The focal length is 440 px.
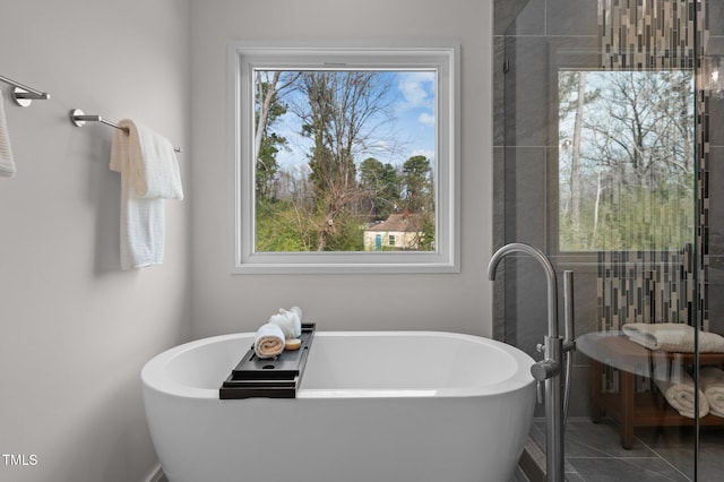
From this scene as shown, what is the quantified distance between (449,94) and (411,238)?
0.83 meters

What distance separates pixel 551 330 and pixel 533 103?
45.1 inches

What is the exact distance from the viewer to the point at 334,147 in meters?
2.52

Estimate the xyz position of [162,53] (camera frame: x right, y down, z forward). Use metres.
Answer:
(-0.92, -0.86, 2.01)

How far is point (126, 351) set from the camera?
66.7 inches

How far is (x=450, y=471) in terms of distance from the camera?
1412 millimetres

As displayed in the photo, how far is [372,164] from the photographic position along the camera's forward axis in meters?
2.53

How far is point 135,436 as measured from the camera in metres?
1.80

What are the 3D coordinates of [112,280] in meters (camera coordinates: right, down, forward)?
(-0.91, 0.14, 1.59)

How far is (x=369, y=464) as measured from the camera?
4.59ft

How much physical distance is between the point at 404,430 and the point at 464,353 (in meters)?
0.77

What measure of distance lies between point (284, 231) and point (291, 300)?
0.41m

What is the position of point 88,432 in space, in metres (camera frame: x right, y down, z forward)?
(-0.92, 0.65, 1.47)

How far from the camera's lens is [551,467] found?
1.33 meters

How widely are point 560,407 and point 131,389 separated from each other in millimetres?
1590

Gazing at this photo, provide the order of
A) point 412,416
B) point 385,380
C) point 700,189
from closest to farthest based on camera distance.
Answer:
point 700,189, point 412,416, point 385,380

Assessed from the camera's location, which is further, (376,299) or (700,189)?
(376,299)

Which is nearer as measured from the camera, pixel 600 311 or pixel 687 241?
pixel 687 241

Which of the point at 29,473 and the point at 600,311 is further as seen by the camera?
the point at 600,311

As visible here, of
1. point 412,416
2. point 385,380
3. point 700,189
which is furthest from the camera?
point 385,380

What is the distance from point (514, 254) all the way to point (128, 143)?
1780 mm

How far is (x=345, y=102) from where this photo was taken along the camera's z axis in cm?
252

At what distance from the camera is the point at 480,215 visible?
2.40 metres
